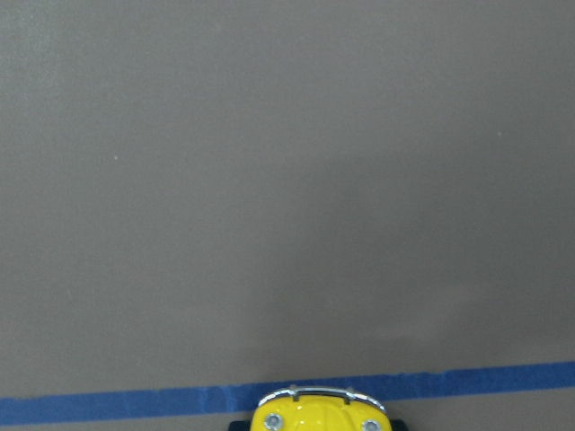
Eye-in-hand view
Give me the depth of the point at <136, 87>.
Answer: Roughly 6.4 inches.
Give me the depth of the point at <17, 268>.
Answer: Roughly 6.1 inches.
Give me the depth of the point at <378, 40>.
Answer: Roughly 6.7 inches.
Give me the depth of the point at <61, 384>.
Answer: Roughly 6.1 inches.
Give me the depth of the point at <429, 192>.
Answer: Roughly 6.6 inches.
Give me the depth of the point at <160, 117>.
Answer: Roughly 6.4 inches.
